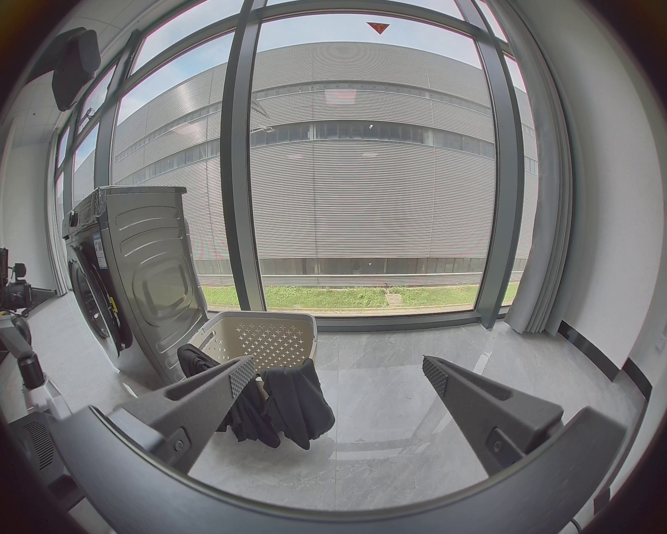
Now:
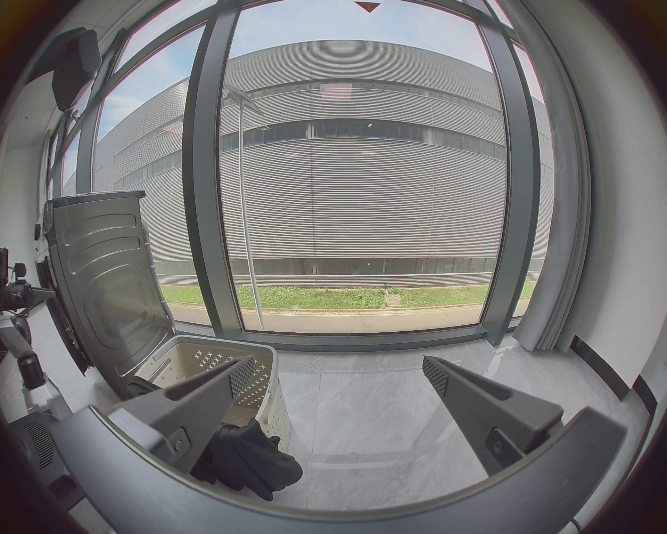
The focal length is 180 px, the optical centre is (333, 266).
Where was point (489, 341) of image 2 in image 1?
[483, 325]
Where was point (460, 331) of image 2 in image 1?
[457, 316]
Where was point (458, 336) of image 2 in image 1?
[455, 320]
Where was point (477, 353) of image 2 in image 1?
[473, 334]
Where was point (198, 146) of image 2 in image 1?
[235, 151]
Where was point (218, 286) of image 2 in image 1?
[248, 273]
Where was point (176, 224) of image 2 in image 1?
[206, 218]
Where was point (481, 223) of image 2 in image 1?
[473, 222]
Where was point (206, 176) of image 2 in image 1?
[240, 177]
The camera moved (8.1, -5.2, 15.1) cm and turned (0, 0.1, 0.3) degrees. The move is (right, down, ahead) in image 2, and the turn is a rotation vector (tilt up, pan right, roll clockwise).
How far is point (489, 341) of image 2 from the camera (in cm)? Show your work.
Match in image 1: (483, 325)
Lens distortion: too large to triangulate
Estimated depth ≈ 80.0 cm
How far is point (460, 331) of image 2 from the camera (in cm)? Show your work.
Match in image 1: (457, 316)
Lens distortion: too large to triangulate
Estimated depth ≈ 87.5 cm
